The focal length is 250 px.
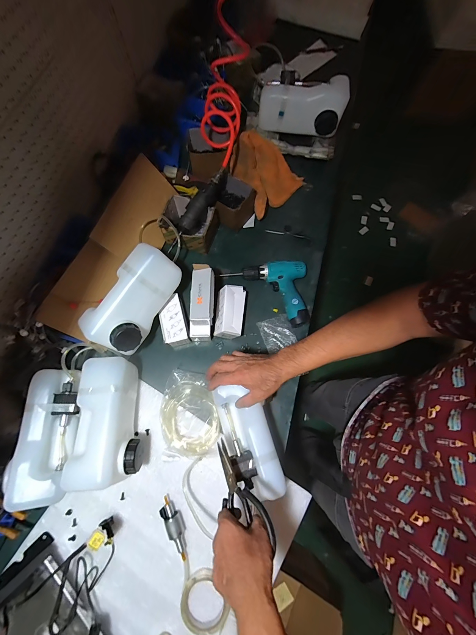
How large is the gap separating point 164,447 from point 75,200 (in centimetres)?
72.8

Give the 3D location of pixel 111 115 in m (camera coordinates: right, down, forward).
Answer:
(-0.395, -0.628, 0.784)

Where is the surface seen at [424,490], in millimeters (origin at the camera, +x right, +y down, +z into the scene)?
(193, 179, 261)

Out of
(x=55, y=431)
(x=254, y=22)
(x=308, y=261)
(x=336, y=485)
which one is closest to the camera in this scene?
(x=336, y=485)

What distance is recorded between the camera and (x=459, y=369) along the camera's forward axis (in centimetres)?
23.8

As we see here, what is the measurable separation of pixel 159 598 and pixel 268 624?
1.327 ft

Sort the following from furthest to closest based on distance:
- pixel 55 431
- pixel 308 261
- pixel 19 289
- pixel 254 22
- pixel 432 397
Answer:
1. pixel 254 22
2. pixel 308 261
3. pixel 19 289
4. pixel 55 431
5. pixel 432 397

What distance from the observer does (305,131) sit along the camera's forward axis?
816 mm

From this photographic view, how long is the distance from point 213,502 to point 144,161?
88.6 cm

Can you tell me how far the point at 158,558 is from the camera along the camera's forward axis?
55.0cm

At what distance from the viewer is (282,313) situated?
2.372 feet

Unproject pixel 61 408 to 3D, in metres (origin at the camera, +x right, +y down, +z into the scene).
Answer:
(-0.370, 0.191, 0.525)

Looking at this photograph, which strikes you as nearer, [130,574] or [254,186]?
[130,574]

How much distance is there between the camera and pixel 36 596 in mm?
517

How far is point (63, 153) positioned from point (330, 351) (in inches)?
31.59

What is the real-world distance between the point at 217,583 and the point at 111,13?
1.259 meters

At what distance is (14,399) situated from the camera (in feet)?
1.951

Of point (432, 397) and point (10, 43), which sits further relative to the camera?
point (10, 43)

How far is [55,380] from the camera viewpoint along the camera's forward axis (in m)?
0.547

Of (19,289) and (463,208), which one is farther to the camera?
(463,208)

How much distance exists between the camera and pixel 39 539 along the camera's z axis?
0.559m

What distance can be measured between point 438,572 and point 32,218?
90.2cm

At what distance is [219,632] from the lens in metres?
0.509
